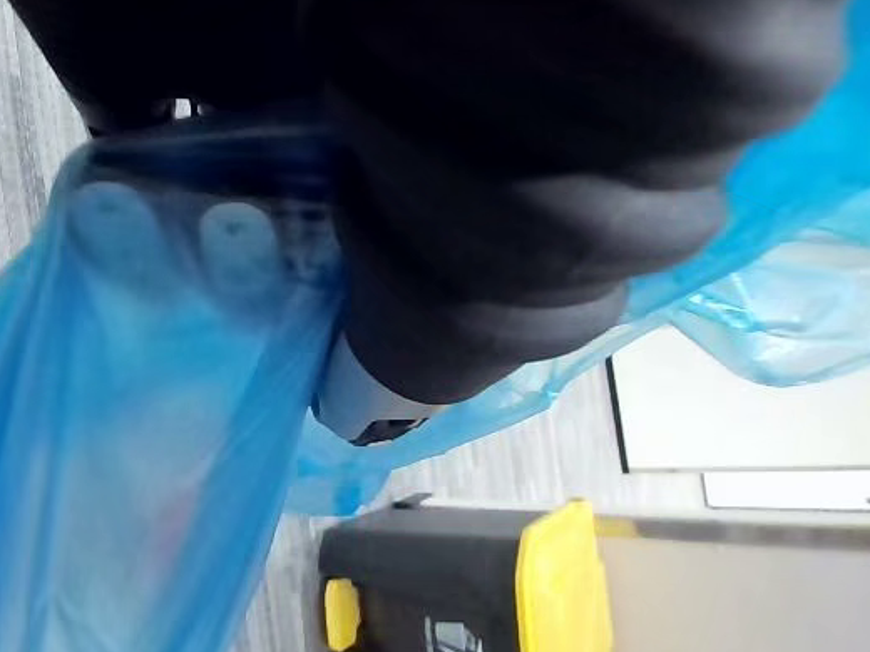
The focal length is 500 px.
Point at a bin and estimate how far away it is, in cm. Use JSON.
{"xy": [469, 617], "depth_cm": 76.3}
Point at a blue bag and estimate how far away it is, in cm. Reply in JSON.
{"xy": [44, 559], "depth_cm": 10.3}
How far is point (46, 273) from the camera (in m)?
0.099
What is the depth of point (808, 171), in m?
0.075
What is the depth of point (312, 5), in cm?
5.5
